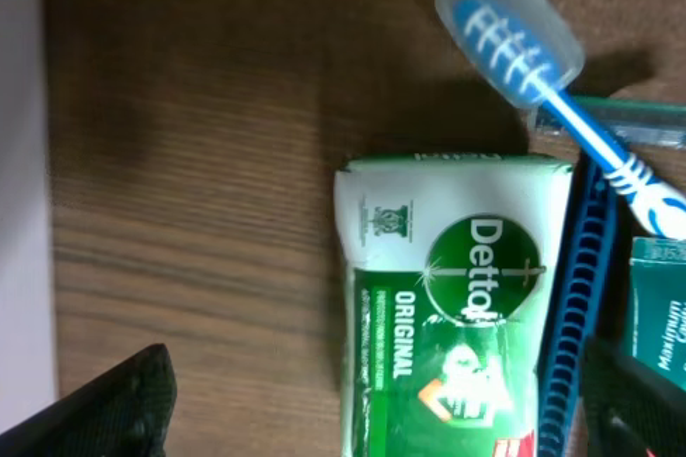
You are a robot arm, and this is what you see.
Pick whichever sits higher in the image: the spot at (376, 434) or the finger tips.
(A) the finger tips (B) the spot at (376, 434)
(A) the finger tips
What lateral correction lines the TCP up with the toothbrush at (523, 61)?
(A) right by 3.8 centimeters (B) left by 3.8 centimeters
(A) right by 3.8 centimeters
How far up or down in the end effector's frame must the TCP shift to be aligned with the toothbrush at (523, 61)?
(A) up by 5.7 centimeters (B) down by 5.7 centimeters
(A) up by 5.7 centimeters
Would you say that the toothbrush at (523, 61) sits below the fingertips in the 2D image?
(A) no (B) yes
(A) no
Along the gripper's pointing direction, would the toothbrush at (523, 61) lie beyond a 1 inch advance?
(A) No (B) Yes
(B) Yes
